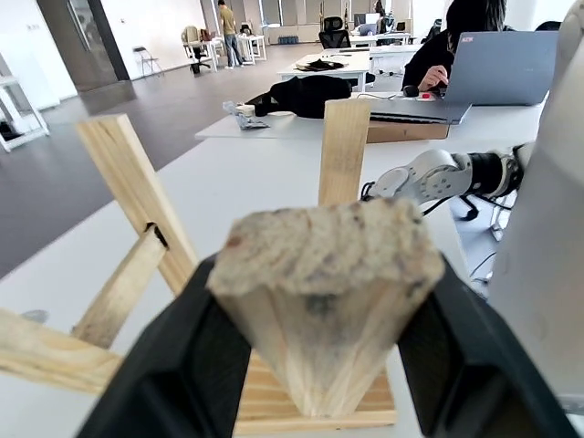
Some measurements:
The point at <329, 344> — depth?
75 mm
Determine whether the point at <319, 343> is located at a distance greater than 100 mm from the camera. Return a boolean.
false
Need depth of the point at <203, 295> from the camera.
62 mm
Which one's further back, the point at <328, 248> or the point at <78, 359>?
the point at <78, 359>
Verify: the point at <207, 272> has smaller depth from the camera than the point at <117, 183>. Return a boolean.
true
